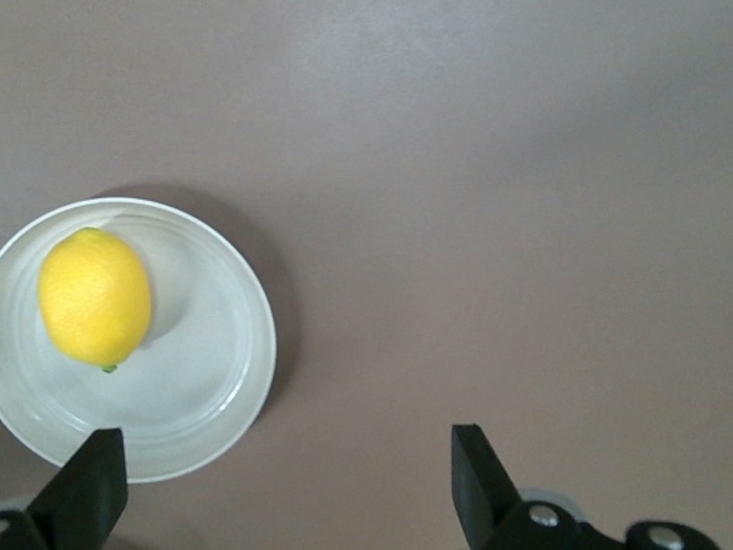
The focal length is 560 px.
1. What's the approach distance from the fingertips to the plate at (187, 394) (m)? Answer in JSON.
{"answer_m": 0.216}
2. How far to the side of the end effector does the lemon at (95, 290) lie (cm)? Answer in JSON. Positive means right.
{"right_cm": -12.0}
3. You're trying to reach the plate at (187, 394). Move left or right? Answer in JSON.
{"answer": "left"}
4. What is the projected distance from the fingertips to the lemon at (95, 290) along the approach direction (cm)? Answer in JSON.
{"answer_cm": 15.7}
